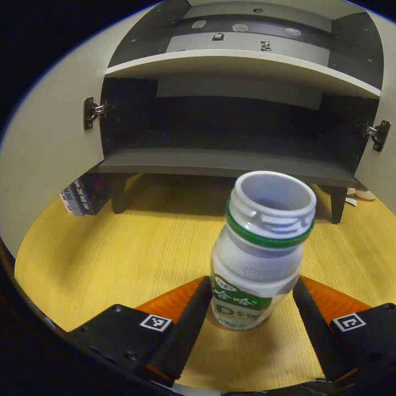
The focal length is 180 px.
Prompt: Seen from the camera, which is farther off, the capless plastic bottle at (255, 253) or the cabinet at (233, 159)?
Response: It would be the cabinet.

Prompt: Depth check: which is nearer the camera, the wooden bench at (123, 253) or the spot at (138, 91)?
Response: Looks like the wooden bench at (123, 253).

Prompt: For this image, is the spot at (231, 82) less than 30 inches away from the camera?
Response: Yes.

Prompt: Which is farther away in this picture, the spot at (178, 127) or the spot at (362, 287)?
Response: Probably the spot at (178, 127).

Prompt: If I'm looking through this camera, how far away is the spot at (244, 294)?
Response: That's 3.4 inches.

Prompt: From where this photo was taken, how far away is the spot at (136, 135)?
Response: About 15.4 inches from the camera.

